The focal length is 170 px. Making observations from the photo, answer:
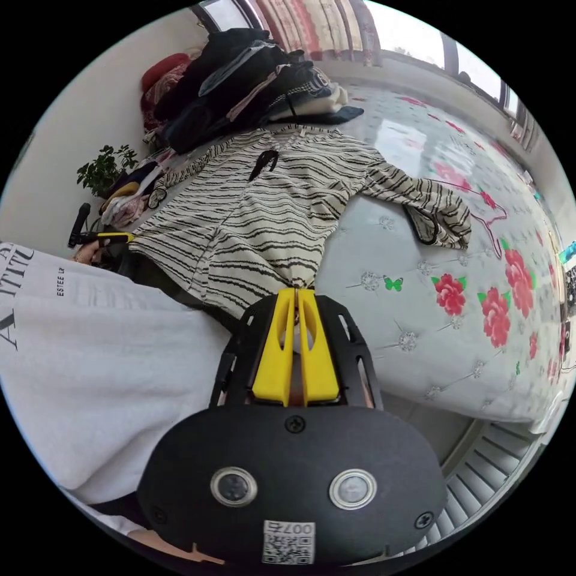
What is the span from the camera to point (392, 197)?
0.918 ft

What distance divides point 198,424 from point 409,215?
1.372ft

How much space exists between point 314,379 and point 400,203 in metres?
0.384

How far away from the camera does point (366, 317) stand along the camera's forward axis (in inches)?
9.18

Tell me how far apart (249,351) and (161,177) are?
0.826 m

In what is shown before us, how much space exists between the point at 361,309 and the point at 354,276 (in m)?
0.056

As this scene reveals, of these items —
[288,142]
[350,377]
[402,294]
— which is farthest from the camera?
[288,142]

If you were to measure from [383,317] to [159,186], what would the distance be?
848 mm

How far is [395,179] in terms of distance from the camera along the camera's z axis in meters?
0.276

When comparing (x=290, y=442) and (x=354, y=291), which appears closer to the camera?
(x=290, y=442)

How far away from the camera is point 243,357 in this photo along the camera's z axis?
0.236ft

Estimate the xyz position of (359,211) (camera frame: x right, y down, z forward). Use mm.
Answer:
(150, -164, 298)

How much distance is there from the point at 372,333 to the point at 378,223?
209 millimetres

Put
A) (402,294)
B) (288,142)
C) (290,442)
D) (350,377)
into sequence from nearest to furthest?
(290,442), (350,377), (402,294), (288,142)

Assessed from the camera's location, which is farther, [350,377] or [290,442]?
[350,377]

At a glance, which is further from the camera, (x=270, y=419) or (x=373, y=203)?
(x=373, y=203)

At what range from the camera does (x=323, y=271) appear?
276 millimetres

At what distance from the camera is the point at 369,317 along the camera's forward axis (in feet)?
0.760

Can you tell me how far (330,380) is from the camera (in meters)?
0.061

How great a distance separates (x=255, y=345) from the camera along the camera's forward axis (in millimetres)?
77

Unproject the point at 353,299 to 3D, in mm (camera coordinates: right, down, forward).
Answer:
(105, 10, 248)

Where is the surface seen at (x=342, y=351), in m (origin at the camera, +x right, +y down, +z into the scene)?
(0.026, 0.027, 0.072)

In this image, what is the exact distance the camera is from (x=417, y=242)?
0.254m
